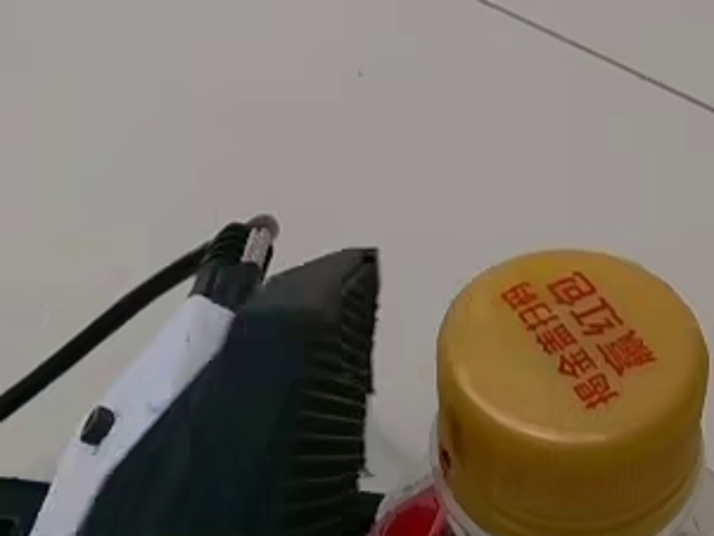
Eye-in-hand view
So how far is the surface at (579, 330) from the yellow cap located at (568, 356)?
About 0.4 cm.

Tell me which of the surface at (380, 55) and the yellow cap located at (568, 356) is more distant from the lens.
That's the surface at (380, 55).

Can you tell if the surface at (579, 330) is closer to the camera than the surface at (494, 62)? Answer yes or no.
Yes

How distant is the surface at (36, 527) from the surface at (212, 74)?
Best guess: 28.2 cm.

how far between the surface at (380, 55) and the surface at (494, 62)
5.1 cm

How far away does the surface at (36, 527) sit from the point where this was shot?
The camera is 16.6 cm from the surface at (36, 527).

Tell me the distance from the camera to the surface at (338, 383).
8.0 cm, roughly.

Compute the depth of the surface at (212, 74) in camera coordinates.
I'd estimate 41.7 cm.

